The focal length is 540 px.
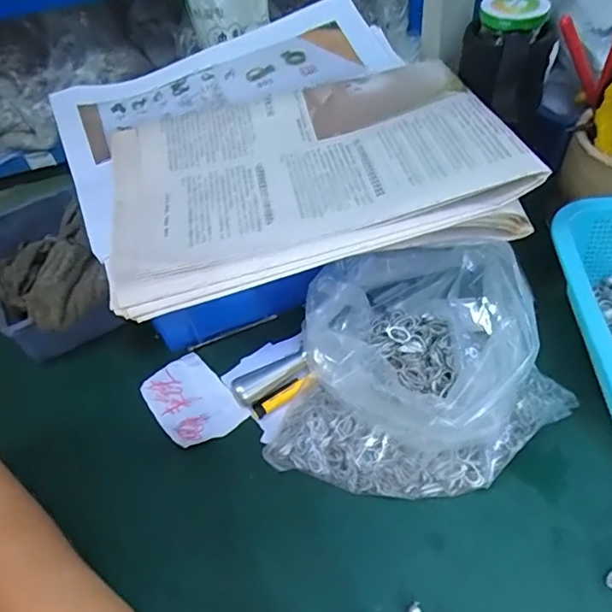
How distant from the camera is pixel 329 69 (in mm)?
467

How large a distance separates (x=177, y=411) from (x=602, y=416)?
297 millimetres

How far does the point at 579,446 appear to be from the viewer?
350mm

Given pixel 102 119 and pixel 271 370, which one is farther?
pixel 102 119

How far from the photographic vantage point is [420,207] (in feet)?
1.102

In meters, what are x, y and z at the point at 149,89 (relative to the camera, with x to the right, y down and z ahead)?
(-0.142, -0.197, 0.487)

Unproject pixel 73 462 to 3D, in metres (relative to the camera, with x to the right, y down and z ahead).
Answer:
(-0.170, 0.114, 0.391)

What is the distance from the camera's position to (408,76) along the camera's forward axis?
0.449m

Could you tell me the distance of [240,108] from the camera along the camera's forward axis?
0.439m

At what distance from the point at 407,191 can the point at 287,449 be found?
0.187m

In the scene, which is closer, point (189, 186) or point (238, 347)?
point (189, 186)

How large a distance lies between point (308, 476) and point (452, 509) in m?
0.092

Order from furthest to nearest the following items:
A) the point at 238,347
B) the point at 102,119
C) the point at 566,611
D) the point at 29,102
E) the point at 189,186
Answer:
the point at 29,102
the point at 102,119
the point at 238,347
the point at 189,186
the point at 566,611

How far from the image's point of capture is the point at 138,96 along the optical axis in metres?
0.486

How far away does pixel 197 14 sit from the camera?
4.668 feet

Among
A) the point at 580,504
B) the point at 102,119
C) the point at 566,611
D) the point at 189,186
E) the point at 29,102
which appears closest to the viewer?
the point at 566,611

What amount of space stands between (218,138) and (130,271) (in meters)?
0.137

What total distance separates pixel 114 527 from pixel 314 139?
1.006 ft

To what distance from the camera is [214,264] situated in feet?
1.103

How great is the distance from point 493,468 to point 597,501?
64 millimetres

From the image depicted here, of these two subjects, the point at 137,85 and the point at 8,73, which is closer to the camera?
the point at 137,85

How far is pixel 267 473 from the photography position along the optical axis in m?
0.357

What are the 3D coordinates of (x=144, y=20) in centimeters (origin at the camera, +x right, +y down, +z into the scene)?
(-54.9, -97.4, 182.7)
